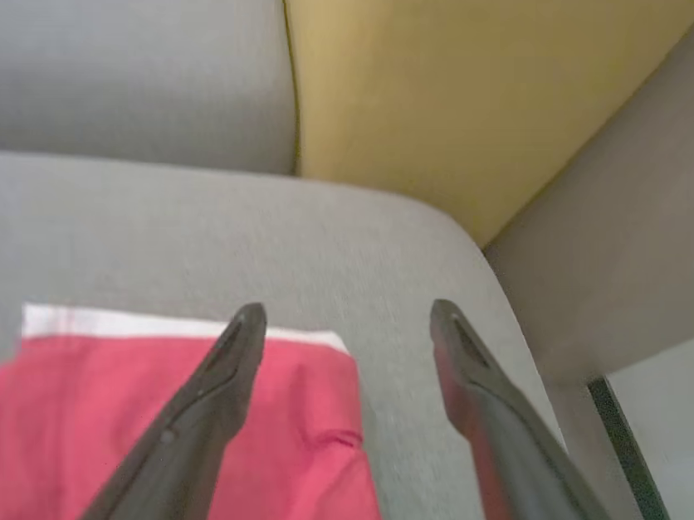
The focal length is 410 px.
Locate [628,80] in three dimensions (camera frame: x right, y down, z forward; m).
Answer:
(0.276, -0.177, 0.406)

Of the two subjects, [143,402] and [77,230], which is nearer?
[143,402]

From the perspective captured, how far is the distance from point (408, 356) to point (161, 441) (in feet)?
0.70

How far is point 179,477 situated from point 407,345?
218 mm

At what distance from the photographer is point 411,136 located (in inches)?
16.59

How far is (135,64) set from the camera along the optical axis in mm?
390

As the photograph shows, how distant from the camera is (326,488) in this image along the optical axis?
0.565 ft

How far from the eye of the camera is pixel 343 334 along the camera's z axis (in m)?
0.26

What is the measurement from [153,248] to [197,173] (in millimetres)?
78

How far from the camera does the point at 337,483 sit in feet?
0.57

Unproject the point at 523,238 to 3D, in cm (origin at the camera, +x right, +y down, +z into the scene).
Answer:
(24.8, -3.0, 58.1)

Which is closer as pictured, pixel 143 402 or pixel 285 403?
pixel 143 402

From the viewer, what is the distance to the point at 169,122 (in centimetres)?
42.5

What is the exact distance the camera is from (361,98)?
404 mm

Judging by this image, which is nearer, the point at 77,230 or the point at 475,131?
the point at 77,230

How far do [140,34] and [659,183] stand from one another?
542 millimetres

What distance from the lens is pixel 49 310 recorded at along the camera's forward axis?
163 millimetres

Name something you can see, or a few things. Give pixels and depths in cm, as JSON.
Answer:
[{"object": "wall", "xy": [681, 198], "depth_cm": 40.9}]
